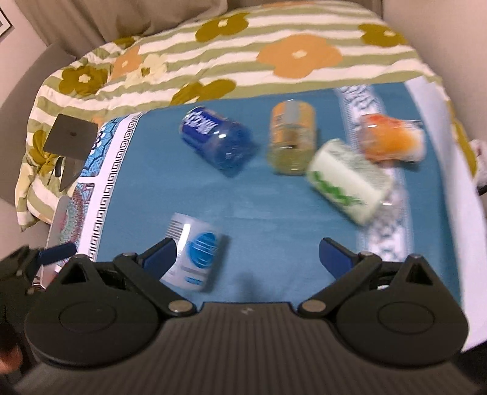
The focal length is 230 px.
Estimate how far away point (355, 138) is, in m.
0.292
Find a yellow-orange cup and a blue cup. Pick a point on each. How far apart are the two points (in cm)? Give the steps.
Yellow-orange cup: pixel (292, 136), depth ≈ 24.8 cm
Blue cup: pixel (217, 140), depth ≈ 27.0 cm
Difference in the image plane ≈ 8.6 cm
Depth difference = 27.0 - 24.8 = 2.2 cm
Straight-line distance = √(difference in the image plane² + depth difference²) = √(8.6² + 2.2²) = 8.9 cm
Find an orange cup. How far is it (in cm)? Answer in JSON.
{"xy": [391, 140], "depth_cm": 22.5}
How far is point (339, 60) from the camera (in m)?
0.614
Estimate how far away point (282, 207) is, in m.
0.277
